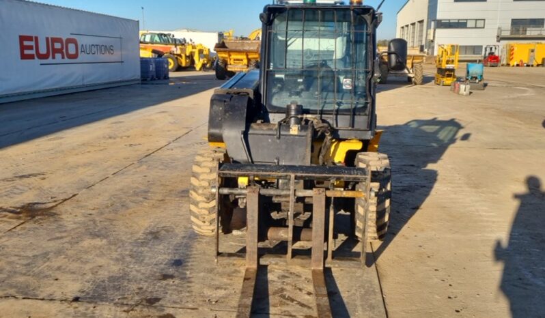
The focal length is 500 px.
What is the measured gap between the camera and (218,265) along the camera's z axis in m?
4.70

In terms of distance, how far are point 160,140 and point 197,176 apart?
6.43 metres

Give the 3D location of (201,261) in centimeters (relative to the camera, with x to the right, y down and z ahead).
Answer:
(-68, 97, 482)

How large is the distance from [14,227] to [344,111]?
3.90 m

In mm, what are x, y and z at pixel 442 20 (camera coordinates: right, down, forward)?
(21283, -17274, 63000)

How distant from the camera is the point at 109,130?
12.4m

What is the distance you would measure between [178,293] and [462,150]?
8.09 m

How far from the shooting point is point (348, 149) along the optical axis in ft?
17.8

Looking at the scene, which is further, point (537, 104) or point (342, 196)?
point (537, 104)

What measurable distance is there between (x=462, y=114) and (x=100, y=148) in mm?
11683

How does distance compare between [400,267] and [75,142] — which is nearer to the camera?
[400,267]

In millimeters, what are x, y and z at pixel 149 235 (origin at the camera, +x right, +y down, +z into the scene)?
(-1335, 829, 5492)

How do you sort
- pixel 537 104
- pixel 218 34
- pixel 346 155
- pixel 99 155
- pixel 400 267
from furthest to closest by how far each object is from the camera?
1. pixel 218 34
2. pixel 537 104
3. pixel 99 155
4. pixel 346 155
5. pixel 400 267

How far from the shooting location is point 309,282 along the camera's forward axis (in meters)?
4.42

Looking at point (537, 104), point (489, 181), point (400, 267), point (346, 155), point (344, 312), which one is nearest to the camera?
point (344, 312)

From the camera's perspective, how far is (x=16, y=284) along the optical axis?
4.30 metres

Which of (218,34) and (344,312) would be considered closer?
(344,312)

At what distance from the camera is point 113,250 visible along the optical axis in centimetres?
506

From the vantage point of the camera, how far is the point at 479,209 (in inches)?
259

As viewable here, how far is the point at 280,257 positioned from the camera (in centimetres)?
450

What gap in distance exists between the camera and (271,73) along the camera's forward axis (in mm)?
5656

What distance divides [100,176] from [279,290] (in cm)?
467

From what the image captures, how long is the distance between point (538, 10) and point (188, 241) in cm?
6821
